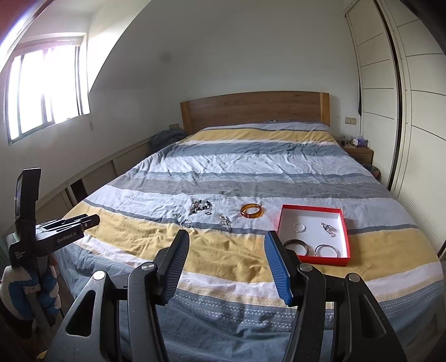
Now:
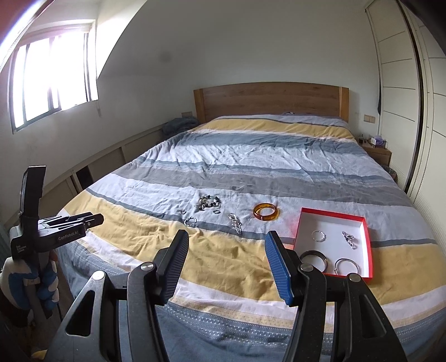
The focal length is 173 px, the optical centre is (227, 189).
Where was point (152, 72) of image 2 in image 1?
[140, 85]
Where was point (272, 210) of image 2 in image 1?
[257, 209]
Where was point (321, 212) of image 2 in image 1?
[301, 207]
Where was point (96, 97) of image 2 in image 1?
[88, 111]
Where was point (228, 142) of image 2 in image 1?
[215, 152]
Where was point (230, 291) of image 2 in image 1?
[225, 276]
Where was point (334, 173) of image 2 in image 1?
[314, 174]
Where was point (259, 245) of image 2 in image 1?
[247, 238]
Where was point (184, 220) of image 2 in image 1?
[180, 222]
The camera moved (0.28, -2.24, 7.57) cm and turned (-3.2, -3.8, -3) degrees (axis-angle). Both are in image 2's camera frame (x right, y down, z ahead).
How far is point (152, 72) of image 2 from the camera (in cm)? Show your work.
Match in image 1: (140, 85)
Lens distortion: too large to triangulate
Estimated depth ≈ 164.5 cm
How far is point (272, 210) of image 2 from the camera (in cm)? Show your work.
Match in image 1: (257, 209)
Lens distortion: small
Without the rotation = (257, 209) rotated by (3.2, 3.8, 3) degrees = (268, 201)
Shift in y = 201 - 210 = -9 px, too small to triangulate
Estimated depth ≈ 52.7 cm
